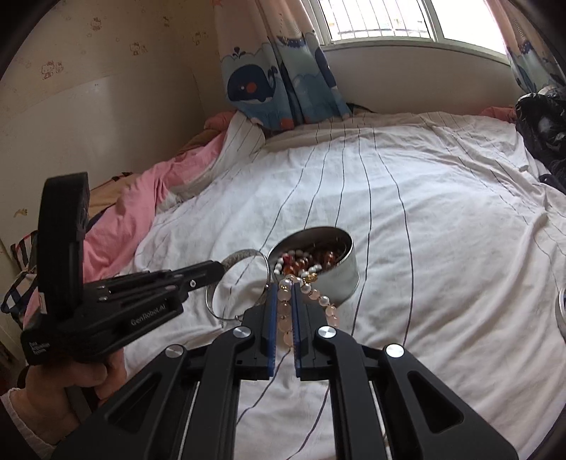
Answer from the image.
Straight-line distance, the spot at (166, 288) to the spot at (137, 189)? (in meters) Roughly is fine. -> 0.47 meters
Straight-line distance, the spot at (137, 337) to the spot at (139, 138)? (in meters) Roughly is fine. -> 1.08 meters
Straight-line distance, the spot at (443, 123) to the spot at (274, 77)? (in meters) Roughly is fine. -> 0.73 meters
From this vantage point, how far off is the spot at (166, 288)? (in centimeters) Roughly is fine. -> 12 centimeters
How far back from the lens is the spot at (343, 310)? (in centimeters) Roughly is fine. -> 20 centimeters
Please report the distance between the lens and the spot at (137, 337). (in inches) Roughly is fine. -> 3 inches
